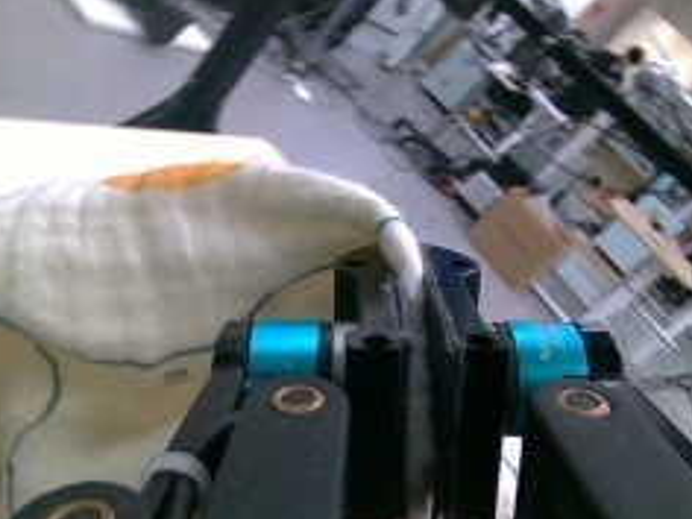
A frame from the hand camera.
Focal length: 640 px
**Question:** How far into the scene is the point at [130, 294], counting from the camera? (Unit: feet)
**Answer:** 0.4 ft

**Question:** More than 0.2 ft between the camera and the point at [297, 236]? (yes/no)
**Answer:** Yes

**Question:** How far are the point at [130, 294] and the point at [614, 174] from each other? (Unit: feet)
**Answer:** 15.4 ft

**Question:** Does the point at [344, 285] appear closer to the camera than the point at [561, 183] in this picture? (yes/no)
**Answer:** Yes

**Question:** I want to know how far the point at [614, 174] is from the camera. (Unit: feet)
**Answer:** 14.4 ft

**Question:** Measure the point at [344, 285] to the point at [476, 136], straight line. (Unit: feet)
**Answer:** 14.9 ft

